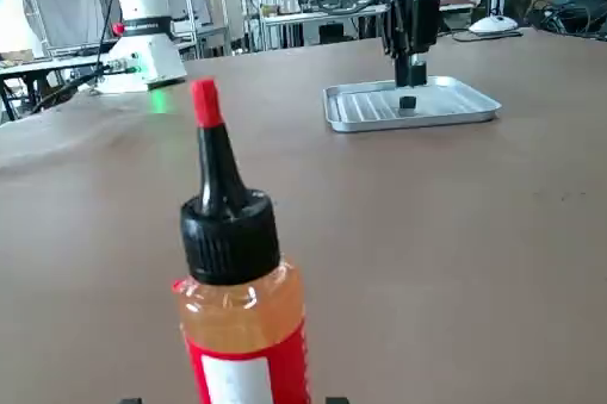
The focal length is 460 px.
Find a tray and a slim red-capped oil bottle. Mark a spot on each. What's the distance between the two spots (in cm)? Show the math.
Tray: pixel (354, 106), depth ≈ 64.4 cm
Slim red-capped oil bottle: pixel (241, 297), depth ≈ 10.6 cm
Gap in the image plane ≈ 24.9 cm
Depth gap = 64.4 − 10.6 = 53.8 cm
Total distance = √(gap in the image plane² + depth gap²) = √(24.9² + 53.8²) = 59.3 cm
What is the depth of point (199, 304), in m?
0.108
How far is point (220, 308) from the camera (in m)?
0.106
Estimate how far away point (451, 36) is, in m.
1.410
